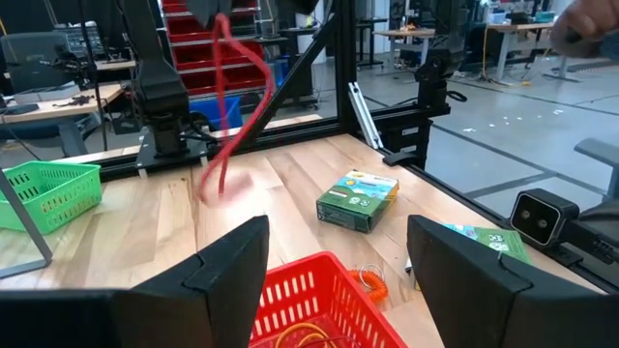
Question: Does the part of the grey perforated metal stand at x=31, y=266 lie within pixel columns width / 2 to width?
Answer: no

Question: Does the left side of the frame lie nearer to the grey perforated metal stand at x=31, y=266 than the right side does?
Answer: yes

